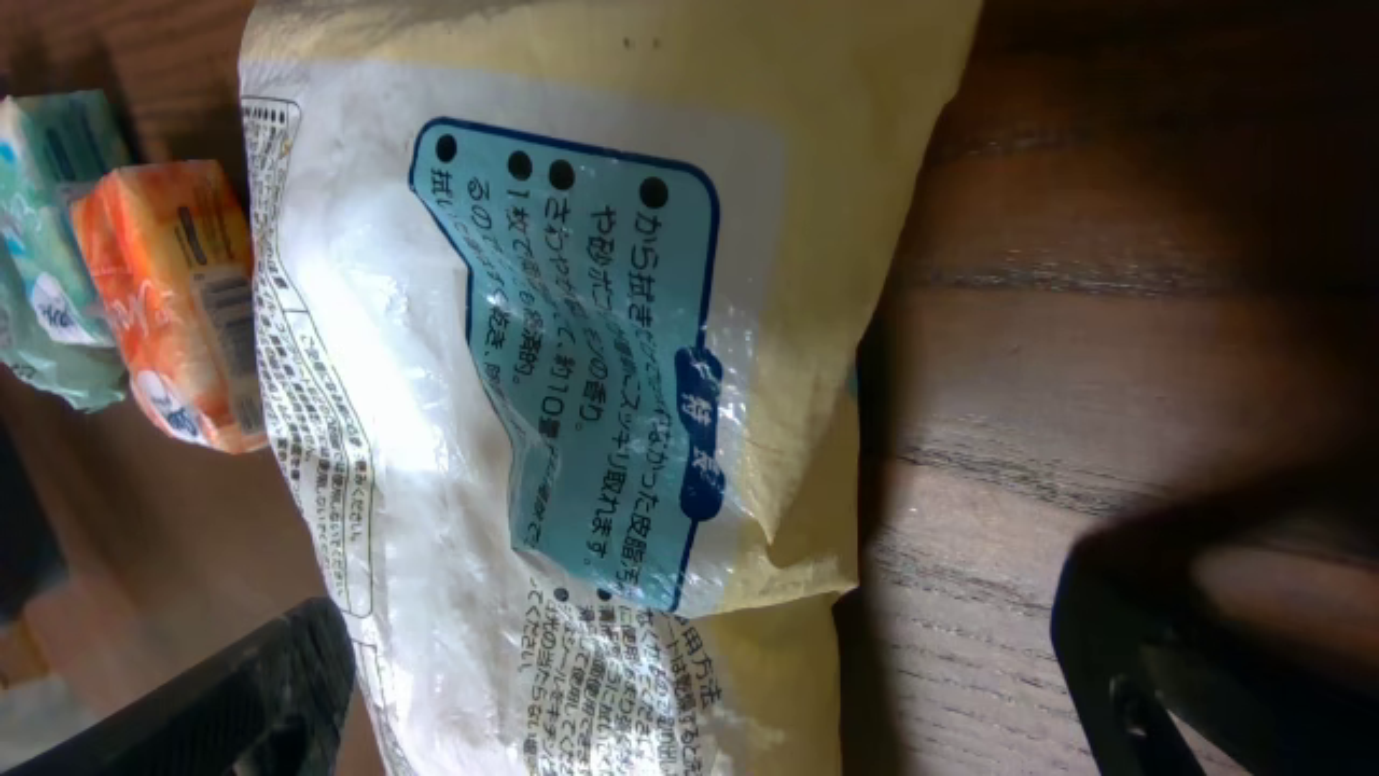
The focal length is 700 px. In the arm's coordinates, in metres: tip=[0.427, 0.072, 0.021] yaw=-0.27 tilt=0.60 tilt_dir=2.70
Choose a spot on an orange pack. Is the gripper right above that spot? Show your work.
Orange pack: pixel (160, 227)
Going straight down, the gripper lands at: (681, 641)
Gap right in the picture ~ -0.156 m
Gap up in the picture ~ 0.045 m
Picture right, in the arm's axes = (cos(yaw), sin(yaw)) = (cos(-0.27), sin(-0.27)) = (0.964, -0.267)
Picture up, in the arm's axes = (-sin(yaw), cos(yaw)) = (0.267, 0.964)
Move = gap right * picture right + gap up * picture up = -0.156 * (0.964, -0.267) + 0.045 * (0.267, 0.964) = (-0.138, 0.085) m
Target = tip + move = (0.427, 0.072) + (-0.138, 0.085) = (0.289, 0.157) m
Length of the move = sqrt((-0.138)**2 + 0.085**2) = 0.162 m
Lined up (within 0.02 m)? 0.162 >= 0.02, so no
